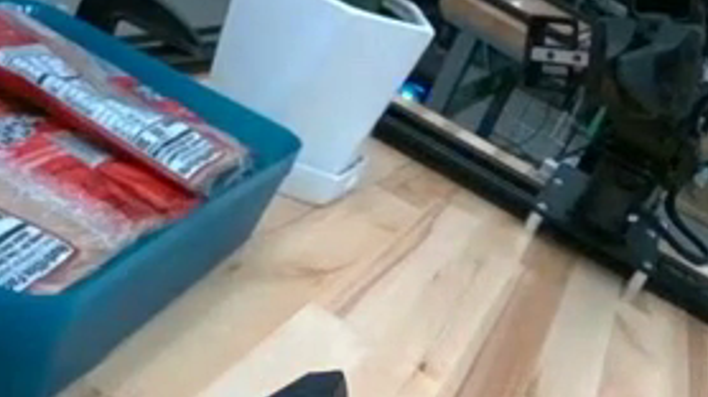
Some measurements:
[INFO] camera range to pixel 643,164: 27.9 in
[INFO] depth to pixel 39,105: 16.4 in
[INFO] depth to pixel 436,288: 23.1 in
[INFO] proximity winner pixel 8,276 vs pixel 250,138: Pixel 8,276
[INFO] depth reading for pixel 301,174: 22.9 in
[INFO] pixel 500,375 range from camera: 20.1 in
